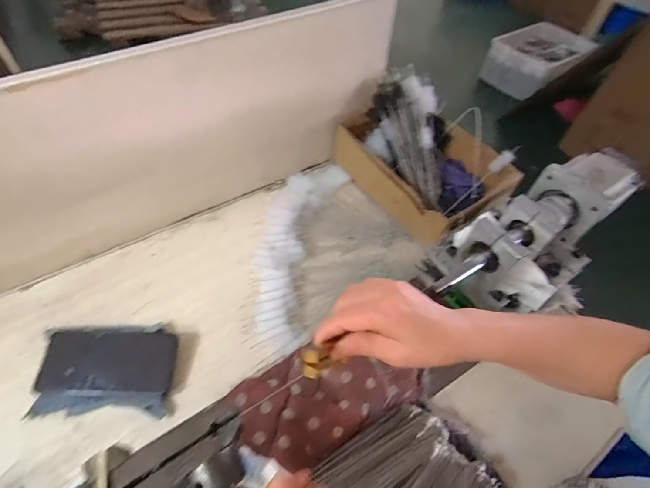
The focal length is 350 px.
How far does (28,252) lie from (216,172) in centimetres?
29.4

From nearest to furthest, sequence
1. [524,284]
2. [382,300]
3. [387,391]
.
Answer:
[382,300], [387,391], [524,284]

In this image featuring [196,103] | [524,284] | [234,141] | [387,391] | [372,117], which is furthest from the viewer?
[372,117]

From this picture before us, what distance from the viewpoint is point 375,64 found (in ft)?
2.034

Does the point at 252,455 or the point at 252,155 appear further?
the point at 252,155

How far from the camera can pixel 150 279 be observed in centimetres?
54.5

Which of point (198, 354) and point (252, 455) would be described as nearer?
point (252, 455)

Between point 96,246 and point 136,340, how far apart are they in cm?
19.9

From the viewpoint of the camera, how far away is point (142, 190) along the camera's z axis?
0.528 meters

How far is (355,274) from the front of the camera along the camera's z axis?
0.557 metres

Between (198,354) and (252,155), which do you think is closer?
(198,354)

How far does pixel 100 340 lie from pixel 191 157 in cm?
29.1

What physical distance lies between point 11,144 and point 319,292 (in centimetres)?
42.4

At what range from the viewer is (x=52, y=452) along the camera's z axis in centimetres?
39.1

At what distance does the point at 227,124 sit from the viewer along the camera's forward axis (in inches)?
21.82

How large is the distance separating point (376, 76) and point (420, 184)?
21.4cm

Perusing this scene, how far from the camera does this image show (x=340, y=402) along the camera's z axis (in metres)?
0.394

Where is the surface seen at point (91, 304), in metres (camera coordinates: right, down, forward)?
(-0.349, 0.090, 0.521)

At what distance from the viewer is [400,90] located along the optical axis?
0.630 meters

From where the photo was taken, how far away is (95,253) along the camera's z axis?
565 mm

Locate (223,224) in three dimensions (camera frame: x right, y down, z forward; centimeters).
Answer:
(-16.7, -3.2, 57.6)

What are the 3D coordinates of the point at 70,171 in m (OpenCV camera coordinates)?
(-0.334, -0.096, 0.459)

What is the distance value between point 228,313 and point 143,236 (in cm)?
21.3
